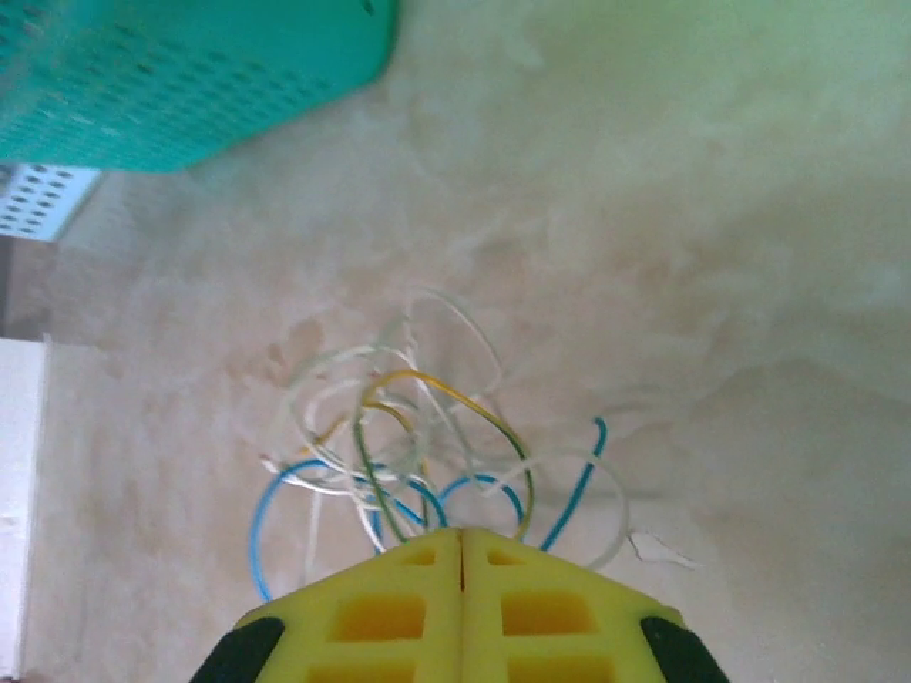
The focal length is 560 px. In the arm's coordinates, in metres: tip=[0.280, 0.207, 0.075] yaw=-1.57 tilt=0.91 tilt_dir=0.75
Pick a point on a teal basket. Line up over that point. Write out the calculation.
Teal basket: pixel (116, 84)
Where the gripper would land: (622, 518)
Gap right in the image ≈ -0.134 m
Gap up in the image ≈ 0.139 m
Image right, in the arm's axes = (cos(yaw), sin(yaw)) = (cos(-1.57), sin(-1.57)) = (0.001, -1.000)
Image up, in the arm's axes = (-sin(yaw), cos(yaw)) = (1.000, 0.001)
Move = gap right * image right + gap up * image up = -0.134 * (0.001, -1.000) + 0.139 * (1.000, 0.001) = (0.139, 0.134) m
Goal = tip + move = (0.280, 0.207) + (0.139, 0.134) = (0.419, 0.341) m
Distance to move = sqrt(0.139^2 + 0.134^2) = 0.193 m
Lined up before moving (within 0.02 m)? 0.193 >= 0.02, so no
